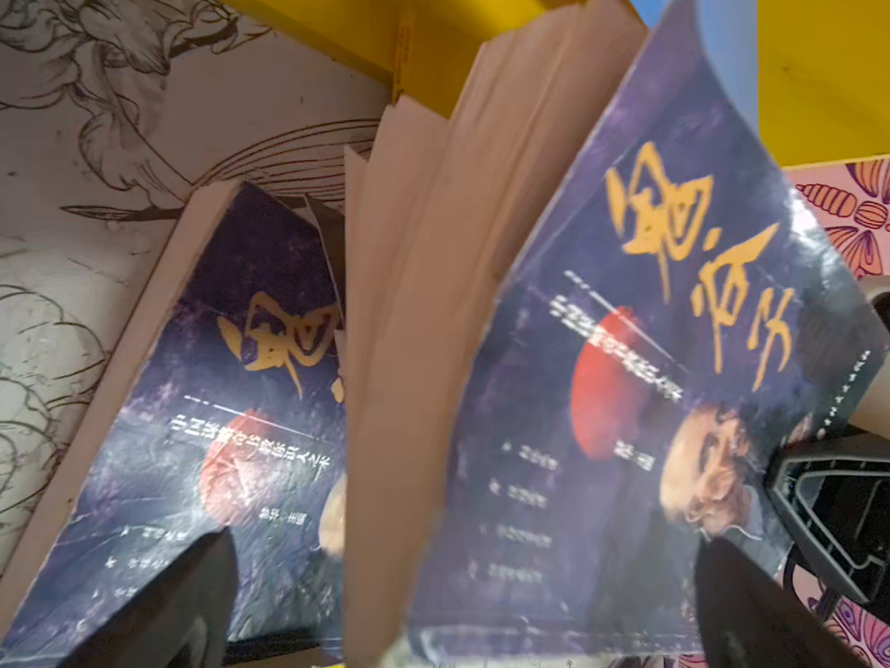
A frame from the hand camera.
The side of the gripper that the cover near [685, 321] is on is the right.
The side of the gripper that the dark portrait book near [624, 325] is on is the right.
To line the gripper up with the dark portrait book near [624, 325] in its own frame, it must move 0.027m up.
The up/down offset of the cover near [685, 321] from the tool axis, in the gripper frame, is 0.019m up.
